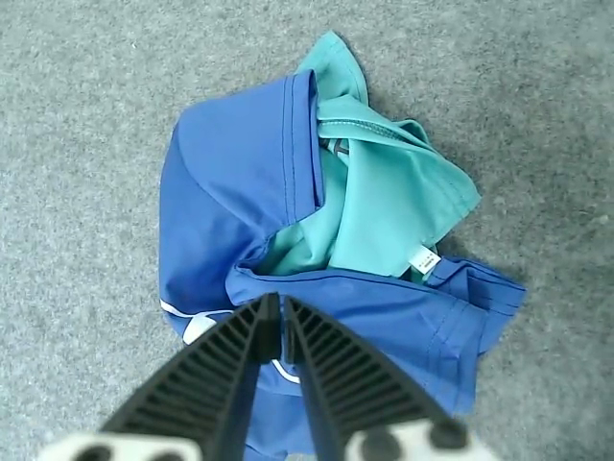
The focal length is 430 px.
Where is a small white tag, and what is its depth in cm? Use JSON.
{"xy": [422, 260], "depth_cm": 25.9}
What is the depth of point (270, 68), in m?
0.331
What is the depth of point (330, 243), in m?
0.265
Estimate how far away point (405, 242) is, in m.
0.257
